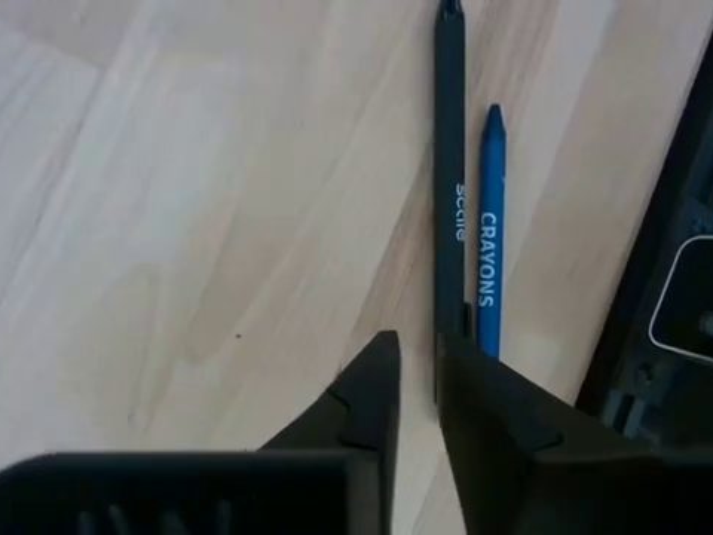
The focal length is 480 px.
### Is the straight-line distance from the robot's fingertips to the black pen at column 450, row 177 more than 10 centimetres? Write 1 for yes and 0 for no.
0

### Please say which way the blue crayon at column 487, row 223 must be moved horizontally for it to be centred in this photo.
left

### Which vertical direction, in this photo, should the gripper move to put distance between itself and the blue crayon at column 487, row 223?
down

